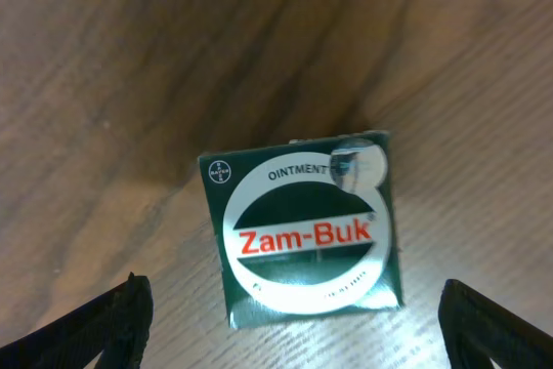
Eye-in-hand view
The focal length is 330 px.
Measured across, the green packet comes to 0.059 m.
From the lens, the green packet is about 0.109 m away.
